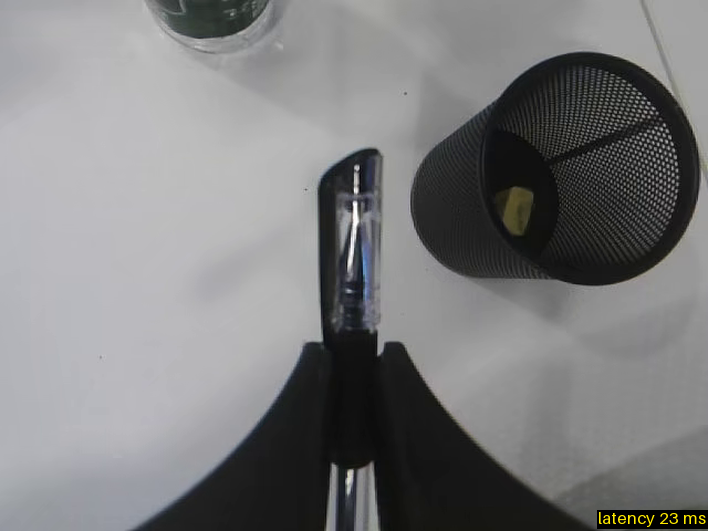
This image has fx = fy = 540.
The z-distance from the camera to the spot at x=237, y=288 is 27.2cm.
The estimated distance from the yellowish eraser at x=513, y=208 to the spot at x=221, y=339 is 15.6cm.
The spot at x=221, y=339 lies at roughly 27.0cm from the camera.
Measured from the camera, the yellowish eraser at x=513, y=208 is 26.1cm away.
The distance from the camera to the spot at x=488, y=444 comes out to 28.6cm.
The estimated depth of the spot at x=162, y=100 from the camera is 27.1cm.
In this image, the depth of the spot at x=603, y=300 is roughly 29.9cm.
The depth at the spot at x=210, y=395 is 26.7cm.
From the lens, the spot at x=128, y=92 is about 26.8cm away.
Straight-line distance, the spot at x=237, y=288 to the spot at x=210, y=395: 5.4cm.
